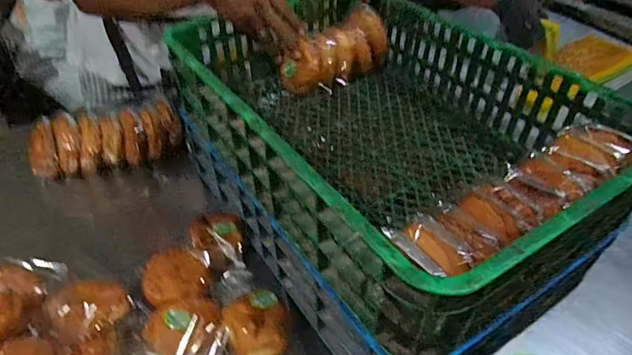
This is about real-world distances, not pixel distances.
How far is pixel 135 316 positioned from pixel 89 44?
78.5cm

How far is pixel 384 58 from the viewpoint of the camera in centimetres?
86.6

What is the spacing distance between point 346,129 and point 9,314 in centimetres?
54.6

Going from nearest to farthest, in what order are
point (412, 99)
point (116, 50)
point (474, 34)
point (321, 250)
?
point (321, 250) → point (474, 34) → point (412, 99) → point (116, 50)

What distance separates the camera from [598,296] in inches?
23.57

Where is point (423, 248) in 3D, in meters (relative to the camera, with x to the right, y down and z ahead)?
(0.102, 0.068, 0.405)

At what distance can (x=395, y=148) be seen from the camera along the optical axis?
705mm

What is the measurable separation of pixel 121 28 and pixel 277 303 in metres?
0.827

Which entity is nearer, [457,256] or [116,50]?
[457,256]

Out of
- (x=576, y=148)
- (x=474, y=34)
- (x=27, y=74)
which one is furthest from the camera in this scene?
(x=27, y=74)

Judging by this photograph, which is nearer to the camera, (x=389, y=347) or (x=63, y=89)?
(x=389, y=347)

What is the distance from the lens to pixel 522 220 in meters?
0.434

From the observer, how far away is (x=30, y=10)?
235.3cm

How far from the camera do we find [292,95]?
0.838 meters

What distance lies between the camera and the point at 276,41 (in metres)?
0.790

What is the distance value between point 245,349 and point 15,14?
2.586 m

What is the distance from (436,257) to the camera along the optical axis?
1.308ft

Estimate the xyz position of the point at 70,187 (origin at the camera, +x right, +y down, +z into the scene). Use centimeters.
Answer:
(-49.2, 2.0, 86.3)

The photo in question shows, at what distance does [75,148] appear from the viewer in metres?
0.827

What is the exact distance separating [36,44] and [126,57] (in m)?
1.733

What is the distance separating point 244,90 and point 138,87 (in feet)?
1.461

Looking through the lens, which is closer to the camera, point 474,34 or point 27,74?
point 474,34

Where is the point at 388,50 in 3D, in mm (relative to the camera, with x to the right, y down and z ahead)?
(142, -248, 864)
